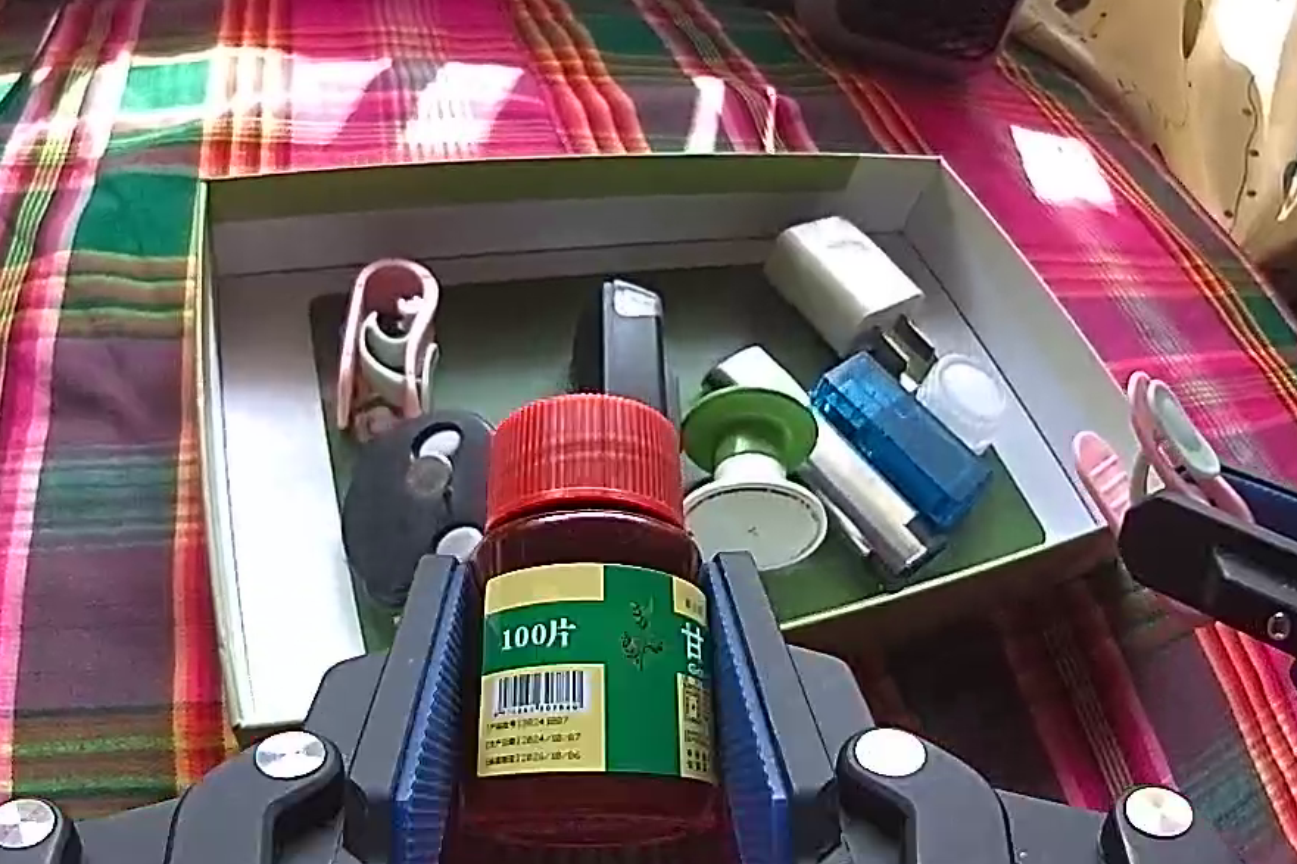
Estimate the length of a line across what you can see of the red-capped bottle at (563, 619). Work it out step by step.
Real span: about 2.6 cm
Endpoints: (483, 619), (704, 619)
Apparent span = 704 - 483 = 221 px
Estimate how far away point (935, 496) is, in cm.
22.1
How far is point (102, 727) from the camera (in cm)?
15.6
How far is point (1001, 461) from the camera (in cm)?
25.2
